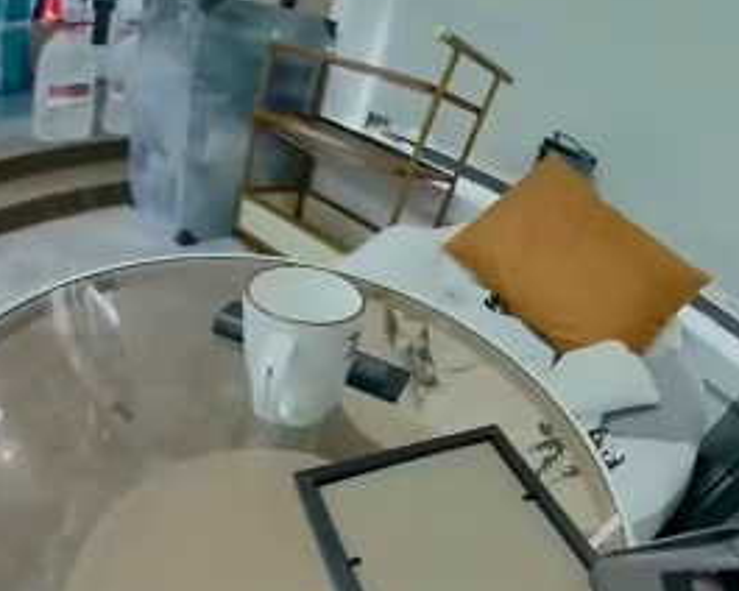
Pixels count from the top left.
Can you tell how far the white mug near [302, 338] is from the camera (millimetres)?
255 mm
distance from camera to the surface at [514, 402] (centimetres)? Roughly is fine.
42 cm
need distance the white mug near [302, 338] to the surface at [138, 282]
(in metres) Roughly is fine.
0.30 m
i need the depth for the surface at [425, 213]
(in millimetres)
1426 mm
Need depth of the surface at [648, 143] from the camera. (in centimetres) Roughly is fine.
115 cm
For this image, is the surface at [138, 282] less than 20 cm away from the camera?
no
